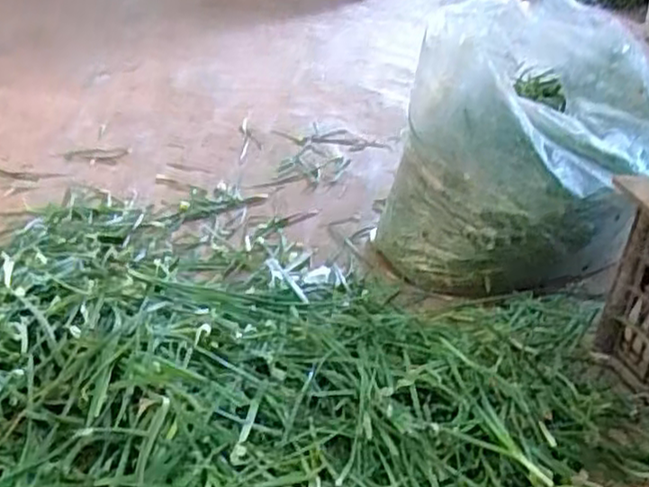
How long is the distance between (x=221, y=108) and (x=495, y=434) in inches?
70.79

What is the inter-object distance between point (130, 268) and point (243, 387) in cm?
38.6

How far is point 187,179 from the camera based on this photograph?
173.2 cm

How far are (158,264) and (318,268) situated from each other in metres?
0.300

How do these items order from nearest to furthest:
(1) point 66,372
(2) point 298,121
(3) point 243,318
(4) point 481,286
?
1. (1) point 66,372
2. (3) point 243,318
3. (4) point 481,286
4. (2) point 298,121

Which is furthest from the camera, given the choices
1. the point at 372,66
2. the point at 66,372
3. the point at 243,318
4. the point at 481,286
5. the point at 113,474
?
the point at 372,66

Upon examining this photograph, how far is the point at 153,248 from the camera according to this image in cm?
139.4

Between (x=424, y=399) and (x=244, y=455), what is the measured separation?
0.865 feet

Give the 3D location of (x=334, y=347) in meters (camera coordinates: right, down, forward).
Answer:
(0.014, 0.153, 1.031)

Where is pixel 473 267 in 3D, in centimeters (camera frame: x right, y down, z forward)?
(27.1, 4.4, 128.9)

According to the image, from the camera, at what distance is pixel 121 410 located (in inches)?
34.91

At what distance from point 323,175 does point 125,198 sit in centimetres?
48.5

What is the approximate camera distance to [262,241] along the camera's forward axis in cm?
143.5

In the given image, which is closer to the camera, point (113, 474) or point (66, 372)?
point (113, 474)

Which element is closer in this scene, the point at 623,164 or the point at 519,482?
the point at 519,482

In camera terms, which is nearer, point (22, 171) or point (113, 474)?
point (113, 474)

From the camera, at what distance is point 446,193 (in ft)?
4.223

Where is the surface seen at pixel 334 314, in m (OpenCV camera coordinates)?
(0.016, 0.118, 1.168)

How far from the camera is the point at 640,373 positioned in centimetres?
112.0

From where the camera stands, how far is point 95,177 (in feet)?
5.546

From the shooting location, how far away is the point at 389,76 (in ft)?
9.125

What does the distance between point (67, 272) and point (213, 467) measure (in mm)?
509

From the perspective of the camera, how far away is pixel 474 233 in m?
1.276
